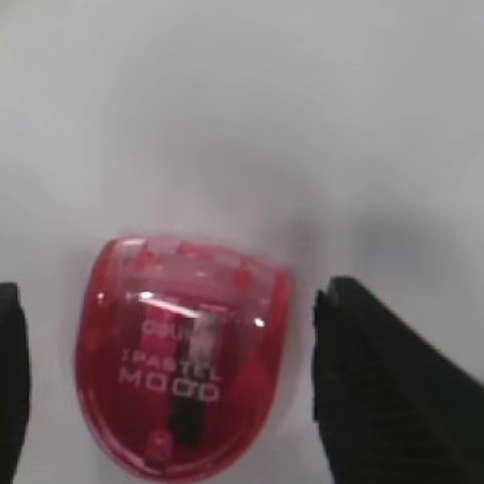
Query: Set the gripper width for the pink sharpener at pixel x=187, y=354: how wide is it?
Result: Looks like 3.5 cm.
